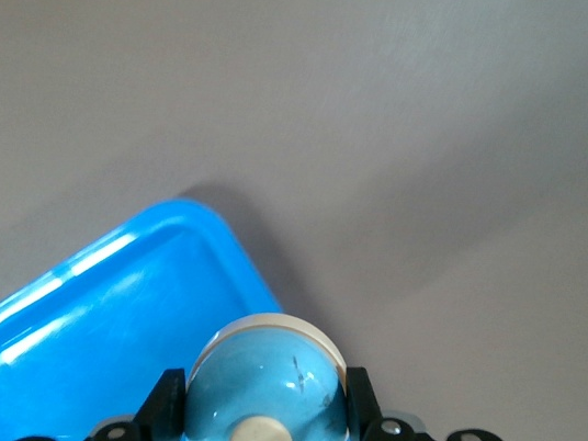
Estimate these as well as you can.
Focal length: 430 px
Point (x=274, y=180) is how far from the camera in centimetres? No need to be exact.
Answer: approximately 28 centimetres
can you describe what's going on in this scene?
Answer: a black gripper is at the bottom edge, with a glossy light blue dome with a cream rim between its fingers. a bright blue tray sits to the left, and the rest is a bare grey surface with some soft shadows.
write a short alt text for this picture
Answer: a black gripper at a light blue dome with a cream rim, next to a shiny blue tray on a plain grey surface.
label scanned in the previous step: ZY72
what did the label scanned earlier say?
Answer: it said ZY72
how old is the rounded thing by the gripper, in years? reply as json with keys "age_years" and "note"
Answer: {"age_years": null, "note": "can't tell its age from a photo"}
